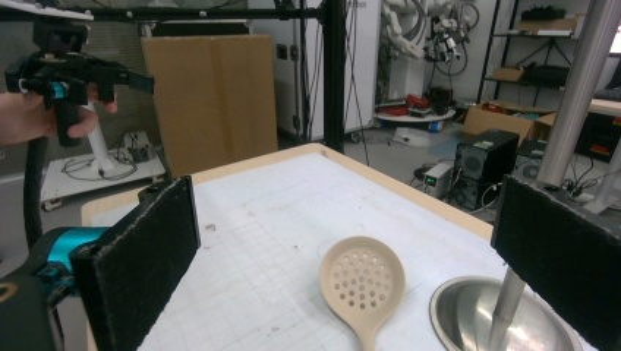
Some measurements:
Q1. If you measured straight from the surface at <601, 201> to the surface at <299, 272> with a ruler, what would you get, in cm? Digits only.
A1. 186.5

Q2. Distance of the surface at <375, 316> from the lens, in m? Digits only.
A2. 0.358

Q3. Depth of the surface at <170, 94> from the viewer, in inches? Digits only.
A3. 71.8

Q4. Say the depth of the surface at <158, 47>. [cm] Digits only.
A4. 170.5

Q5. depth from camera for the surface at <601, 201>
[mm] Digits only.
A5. 1582

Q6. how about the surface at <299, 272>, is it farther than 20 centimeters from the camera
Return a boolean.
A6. True

